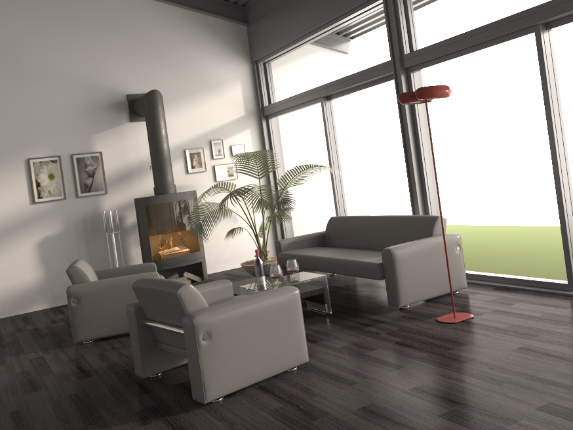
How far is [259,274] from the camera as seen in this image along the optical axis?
545 centimetres

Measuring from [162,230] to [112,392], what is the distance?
3673mm

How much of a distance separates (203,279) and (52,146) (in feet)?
8.73

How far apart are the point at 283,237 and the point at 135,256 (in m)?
2.28

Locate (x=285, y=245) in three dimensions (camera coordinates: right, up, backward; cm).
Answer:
(-1, -34, -671)

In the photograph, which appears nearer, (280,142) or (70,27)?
(70,27)

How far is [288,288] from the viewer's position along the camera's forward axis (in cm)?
386

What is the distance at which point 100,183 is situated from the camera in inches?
304

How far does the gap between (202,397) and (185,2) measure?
6508 millimetres

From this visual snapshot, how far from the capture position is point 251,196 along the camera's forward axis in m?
8.59

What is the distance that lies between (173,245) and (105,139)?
67.4 inches

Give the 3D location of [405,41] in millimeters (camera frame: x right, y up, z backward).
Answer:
(1247, 1821, -6035)

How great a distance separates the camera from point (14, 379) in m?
4.50

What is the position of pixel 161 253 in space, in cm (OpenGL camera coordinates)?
(-163, -50, -757)

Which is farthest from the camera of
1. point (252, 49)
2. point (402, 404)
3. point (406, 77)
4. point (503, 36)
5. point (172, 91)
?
point (252, 49)

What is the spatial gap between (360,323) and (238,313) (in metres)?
1.56

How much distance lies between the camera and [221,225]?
8.59 meters

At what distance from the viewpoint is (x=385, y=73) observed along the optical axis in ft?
20.7

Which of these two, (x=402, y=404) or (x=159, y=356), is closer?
(x=402, y=404)

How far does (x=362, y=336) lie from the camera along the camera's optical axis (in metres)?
4.45

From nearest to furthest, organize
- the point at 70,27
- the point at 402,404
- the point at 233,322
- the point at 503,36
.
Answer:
the point at 402,404, the point at 233,322, the point at 503,36, the point at 70,27

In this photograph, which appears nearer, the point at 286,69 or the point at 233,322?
the point at 233,322

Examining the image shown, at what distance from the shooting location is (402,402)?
317cm
